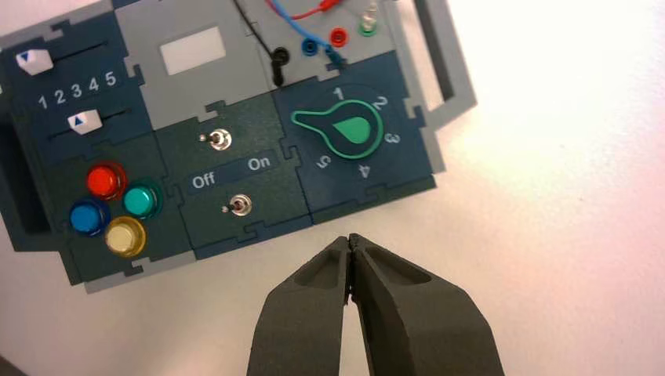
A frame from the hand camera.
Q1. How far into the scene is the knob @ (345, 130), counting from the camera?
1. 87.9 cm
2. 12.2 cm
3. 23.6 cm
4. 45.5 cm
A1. 3

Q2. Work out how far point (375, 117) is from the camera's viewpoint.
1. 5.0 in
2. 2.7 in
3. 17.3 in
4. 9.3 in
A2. 4

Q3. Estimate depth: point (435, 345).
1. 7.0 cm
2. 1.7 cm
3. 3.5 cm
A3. 1

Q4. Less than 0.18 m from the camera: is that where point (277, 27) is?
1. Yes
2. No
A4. 2

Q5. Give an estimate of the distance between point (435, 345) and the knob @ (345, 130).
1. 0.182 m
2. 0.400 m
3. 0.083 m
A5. 1

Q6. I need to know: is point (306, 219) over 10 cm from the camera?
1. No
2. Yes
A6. 2

